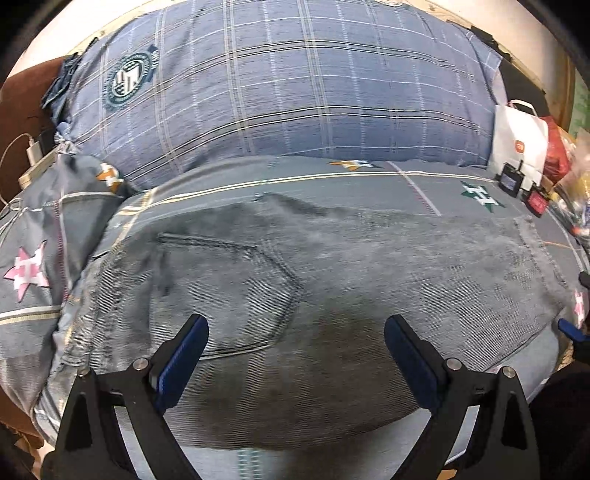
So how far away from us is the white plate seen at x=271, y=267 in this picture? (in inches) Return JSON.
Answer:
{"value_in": null}
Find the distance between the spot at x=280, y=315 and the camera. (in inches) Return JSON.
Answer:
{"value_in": 6.5}
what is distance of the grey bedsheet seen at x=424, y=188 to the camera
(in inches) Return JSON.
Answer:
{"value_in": 12.1}
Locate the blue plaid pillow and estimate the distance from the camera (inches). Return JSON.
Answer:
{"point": [295, 85], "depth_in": 13.4}
